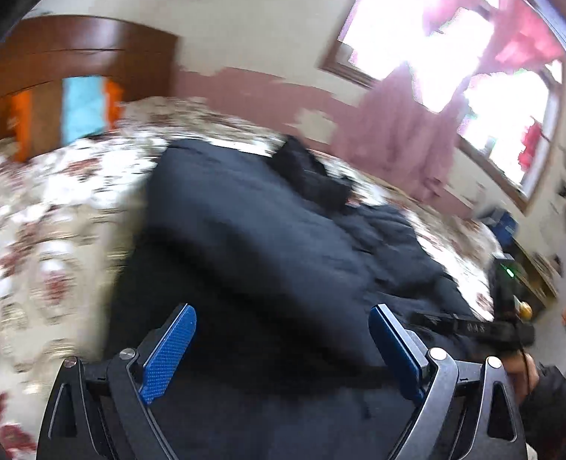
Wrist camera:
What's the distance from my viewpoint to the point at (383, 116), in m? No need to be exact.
about 1.00 m
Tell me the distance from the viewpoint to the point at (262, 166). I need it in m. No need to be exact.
about 0.42 m
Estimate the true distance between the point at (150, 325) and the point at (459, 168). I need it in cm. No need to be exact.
about 153 cm
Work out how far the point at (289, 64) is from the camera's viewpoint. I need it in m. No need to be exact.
about 1.02 m
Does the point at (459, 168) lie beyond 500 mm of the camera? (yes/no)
yes
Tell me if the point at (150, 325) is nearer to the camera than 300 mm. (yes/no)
yes
